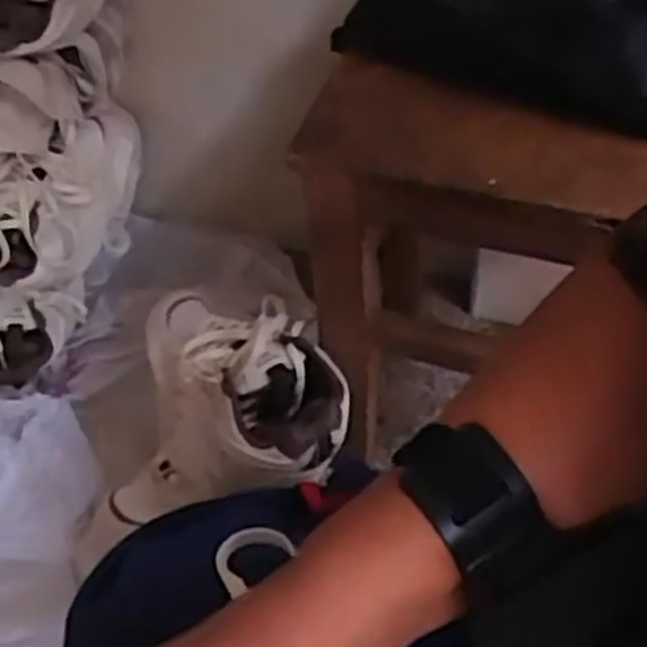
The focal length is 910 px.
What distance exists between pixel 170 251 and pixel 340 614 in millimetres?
833

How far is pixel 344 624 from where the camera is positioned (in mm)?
314

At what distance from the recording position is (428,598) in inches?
13.04

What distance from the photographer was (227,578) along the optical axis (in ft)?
1.385

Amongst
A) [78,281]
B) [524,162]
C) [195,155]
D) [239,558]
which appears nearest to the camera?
[239,558]

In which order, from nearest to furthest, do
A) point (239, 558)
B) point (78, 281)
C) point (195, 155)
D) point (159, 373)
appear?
point (239, 558)
point (159, 373)
point (78, 281)
point (195, 155)

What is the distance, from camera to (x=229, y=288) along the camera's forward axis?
103.4 centimetres

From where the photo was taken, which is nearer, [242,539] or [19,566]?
[242,539]

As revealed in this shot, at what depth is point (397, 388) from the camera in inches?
39.03

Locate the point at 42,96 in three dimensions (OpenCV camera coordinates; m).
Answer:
(-0.258, -0.207, 0.812)

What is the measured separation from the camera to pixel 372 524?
1.060 feet

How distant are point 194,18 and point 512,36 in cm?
38.2

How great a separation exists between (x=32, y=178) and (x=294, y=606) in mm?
652

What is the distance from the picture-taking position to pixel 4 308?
90.0 cm

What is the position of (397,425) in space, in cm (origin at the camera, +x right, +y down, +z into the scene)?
(7.7, 10.6, 97.5)

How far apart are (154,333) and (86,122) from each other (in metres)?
0.232

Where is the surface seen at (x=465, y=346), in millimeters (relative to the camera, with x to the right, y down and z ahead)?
(111, 17, 723)

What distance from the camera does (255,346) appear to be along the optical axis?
74.3cm

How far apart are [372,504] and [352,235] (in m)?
0.354

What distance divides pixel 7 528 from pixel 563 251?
588 mm

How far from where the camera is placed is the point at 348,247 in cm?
67.5

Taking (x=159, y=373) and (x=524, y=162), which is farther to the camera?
(x=159, y=373)
